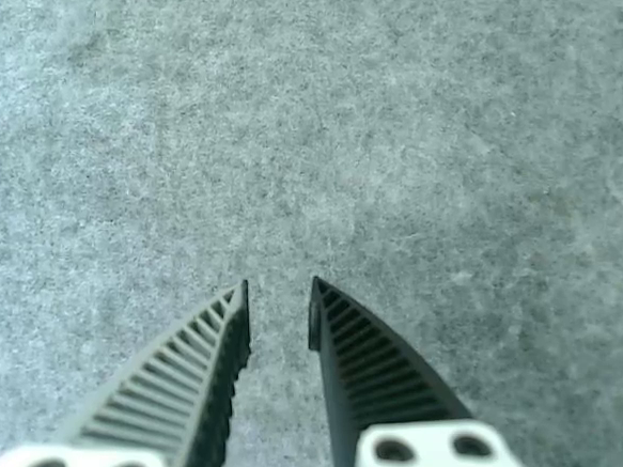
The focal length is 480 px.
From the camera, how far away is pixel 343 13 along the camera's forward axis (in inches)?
8.14

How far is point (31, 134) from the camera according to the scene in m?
0.205

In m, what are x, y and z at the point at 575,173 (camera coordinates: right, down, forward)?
(0.103, -0.023, 0.191)

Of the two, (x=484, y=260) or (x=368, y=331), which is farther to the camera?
(x=484, y=260)

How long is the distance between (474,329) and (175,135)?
5.60 inches

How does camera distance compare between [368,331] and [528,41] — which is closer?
[368,331]

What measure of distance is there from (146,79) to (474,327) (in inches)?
6.61

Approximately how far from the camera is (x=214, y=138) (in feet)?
0.654

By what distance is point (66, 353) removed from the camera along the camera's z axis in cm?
18.9

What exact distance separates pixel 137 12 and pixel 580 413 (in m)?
0.240

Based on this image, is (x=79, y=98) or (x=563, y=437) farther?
(x=79, y=98)

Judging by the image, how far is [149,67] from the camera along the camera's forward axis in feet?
0.678

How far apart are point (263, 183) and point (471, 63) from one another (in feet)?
0.326

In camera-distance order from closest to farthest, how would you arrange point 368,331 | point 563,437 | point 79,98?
point 368,331, point 563,437, point 79,98

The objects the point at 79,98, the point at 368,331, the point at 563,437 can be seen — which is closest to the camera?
the point at 368,331

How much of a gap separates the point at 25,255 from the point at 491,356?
18.8 cm

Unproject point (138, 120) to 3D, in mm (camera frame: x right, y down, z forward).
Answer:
(-73, -48, 203)

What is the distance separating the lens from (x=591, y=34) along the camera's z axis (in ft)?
0.653

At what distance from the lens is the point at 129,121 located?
0.203 metres

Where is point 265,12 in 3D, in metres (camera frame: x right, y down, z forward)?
(-0.020, -0.096, 0.208)

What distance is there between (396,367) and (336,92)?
13.6 cm

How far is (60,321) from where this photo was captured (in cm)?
19.1

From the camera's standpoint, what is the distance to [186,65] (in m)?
0.206
